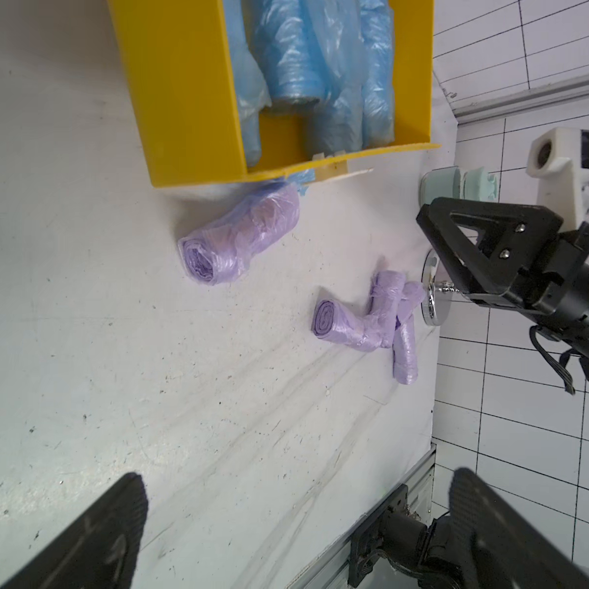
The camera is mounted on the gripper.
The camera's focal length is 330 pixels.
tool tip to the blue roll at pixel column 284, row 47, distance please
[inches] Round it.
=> 6 in
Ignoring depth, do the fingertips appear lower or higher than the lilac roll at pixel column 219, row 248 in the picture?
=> lower
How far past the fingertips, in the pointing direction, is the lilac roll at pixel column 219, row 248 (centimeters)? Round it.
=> 14 cm
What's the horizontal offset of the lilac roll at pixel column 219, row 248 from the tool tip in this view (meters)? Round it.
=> left by 0.04 m
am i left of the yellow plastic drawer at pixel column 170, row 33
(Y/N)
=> N
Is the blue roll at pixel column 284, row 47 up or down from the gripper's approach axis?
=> up
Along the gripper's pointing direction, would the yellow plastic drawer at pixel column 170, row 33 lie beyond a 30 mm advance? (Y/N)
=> Y
